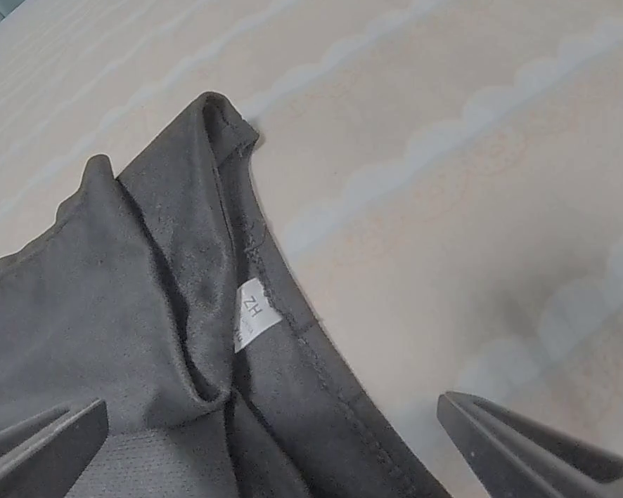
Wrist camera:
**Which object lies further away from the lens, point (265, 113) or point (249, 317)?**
point (265, 113)

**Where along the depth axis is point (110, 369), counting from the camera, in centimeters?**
11.5

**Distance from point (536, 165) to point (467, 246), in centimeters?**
4.0

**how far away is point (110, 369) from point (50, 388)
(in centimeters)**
3.6

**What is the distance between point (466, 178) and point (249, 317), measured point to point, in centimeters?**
8.8

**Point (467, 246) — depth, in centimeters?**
11.3

